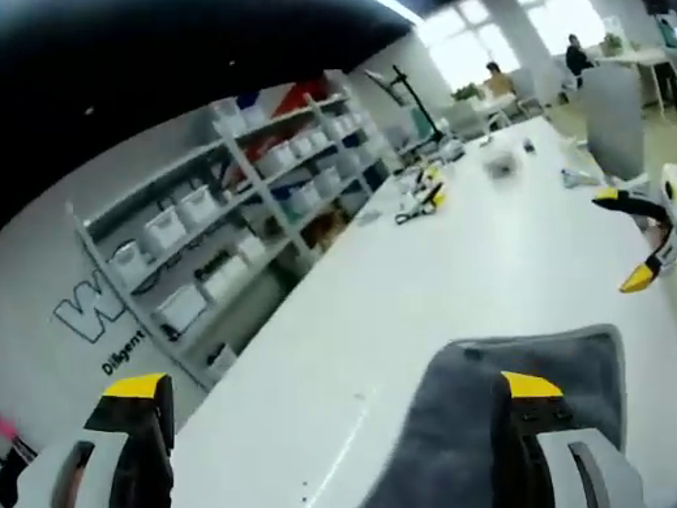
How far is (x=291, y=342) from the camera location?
0.804 meters

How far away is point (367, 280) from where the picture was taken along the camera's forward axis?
2.835 feet

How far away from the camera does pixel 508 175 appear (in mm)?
866

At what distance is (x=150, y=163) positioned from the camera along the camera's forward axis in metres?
2.245

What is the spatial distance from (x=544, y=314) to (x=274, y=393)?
2.051 feet

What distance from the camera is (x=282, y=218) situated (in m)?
2.512

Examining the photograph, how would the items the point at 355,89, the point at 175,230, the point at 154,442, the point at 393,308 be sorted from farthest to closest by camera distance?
1. the point at 355,89
2. the point at 175,230
3. the point at 393,308
4. the point at 154,442

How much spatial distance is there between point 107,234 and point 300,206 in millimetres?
2040

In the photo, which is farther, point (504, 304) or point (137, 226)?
point (137, 226)

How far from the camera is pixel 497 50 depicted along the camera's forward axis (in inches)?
136.69

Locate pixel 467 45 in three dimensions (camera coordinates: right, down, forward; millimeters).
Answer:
(2492, -3945, 3732)

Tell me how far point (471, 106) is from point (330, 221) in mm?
2068

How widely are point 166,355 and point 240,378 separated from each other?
1760 mm

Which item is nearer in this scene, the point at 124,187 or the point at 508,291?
the point at 508,291

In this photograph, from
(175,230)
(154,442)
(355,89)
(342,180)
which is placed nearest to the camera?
(154,442)

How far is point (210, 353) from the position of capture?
223.7 centimetres

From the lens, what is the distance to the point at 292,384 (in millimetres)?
622

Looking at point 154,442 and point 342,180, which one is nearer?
point 154,442

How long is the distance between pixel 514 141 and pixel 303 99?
387.6 centimetres

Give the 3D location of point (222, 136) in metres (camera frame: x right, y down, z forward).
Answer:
(-1.041, -1.067, 2.203)

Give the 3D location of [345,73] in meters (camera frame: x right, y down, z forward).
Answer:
(0.172, -3.830, 5.036)

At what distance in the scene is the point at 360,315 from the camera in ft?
2.378

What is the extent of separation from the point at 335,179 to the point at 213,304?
7.249 ft
